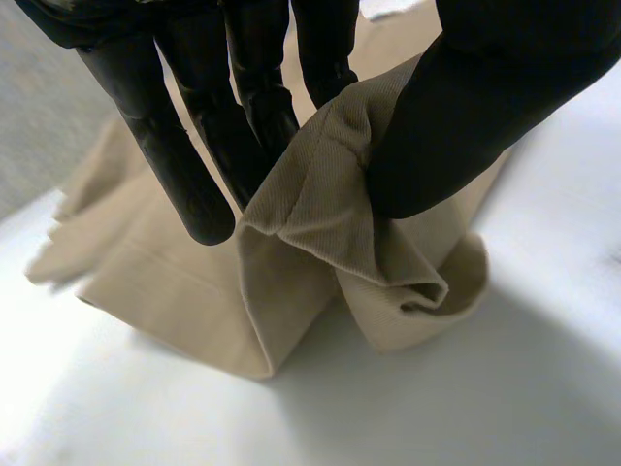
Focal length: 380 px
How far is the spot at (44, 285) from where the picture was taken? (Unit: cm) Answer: Around 42 centimetres
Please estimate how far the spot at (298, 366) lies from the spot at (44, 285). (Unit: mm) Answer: Around 322 millimetres
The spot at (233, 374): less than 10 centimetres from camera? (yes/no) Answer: No
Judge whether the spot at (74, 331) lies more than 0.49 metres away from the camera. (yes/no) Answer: No
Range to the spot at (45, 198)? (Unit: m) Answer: Around 0.61 metres
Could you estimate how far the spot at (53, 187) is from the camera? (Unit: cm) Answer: Around 65 centimetres
